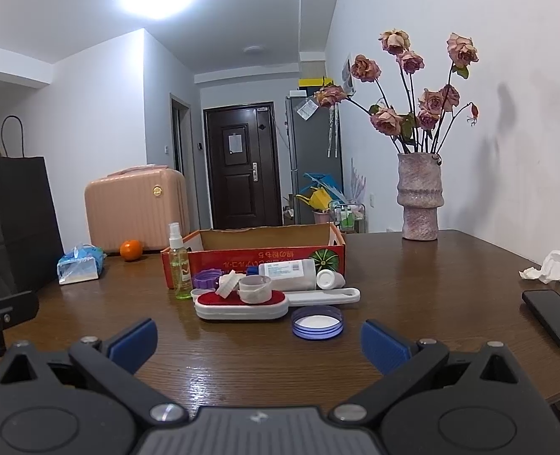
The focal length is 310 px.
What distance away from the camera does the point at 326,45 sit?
11.119ft

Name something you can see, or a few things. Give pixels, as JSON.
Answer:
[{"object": "box", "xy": [255, 258]}]

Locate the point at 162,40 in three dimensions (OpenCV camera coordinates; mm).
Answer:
(-1356, -2288, 3075)

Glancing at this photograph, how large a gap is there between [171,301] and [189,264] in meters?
0.076

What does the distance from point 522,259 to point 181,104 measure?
4270 millimetres

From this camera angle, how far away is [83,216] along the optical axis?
296.9cm

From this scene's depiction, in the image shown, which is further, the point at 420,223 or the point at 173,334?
the point at 420,223

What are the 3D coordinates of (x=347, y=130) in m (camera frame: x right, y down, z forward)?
(0.650, -0.923, 2.828)

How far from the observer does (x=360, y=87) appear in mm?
2102

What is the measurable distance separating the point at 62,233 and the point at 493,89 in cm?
392.6

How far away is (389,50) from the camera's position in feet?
2.121

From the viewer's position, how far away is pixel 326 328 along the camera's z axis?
1.153 ft

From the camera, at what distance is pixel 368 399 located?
6.0 centimetres

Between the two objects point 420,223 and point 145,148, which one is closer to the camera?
point 420,223

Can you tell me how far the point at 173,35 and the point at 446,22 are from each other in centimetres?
326.9

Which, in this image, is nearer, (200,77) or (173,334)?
(173,334)

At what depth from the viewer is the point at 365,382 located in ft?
0.866

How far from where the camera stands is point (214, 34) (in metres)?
3.180
